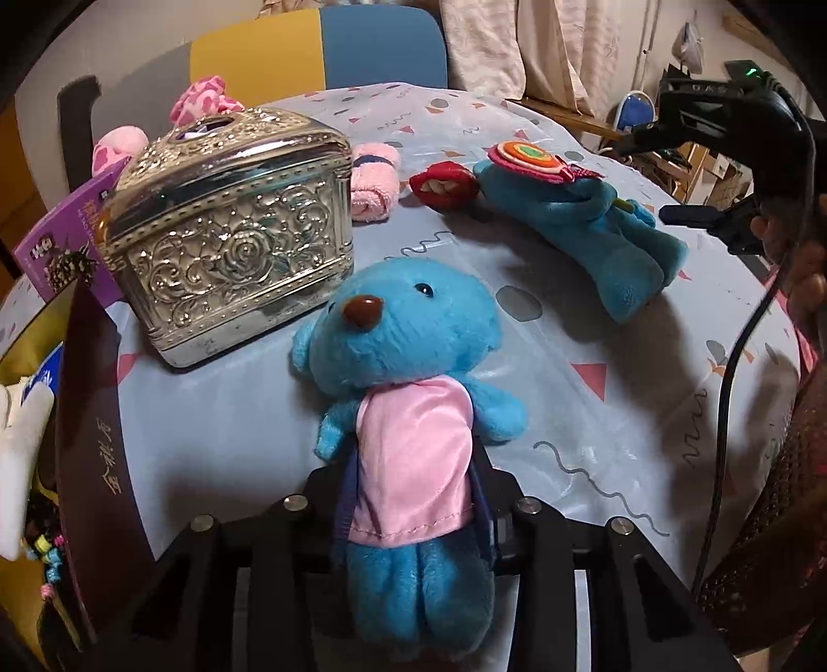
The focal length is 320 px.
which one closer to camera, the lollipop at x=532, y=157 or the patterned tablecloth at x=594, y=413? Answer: The patterned tablecloth.
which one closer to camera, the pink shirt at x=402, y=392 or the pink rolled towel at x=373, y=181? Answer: The pink shirt.
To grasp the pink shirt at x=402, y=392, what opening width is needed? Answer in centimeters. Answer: 3.4 centimeters.
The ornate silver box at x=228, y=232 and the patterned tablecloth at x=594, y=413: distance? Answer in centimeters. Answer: 18.8 centimeters.
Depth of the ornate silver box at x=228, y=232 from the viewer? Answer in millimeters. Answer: 106 millimeters.
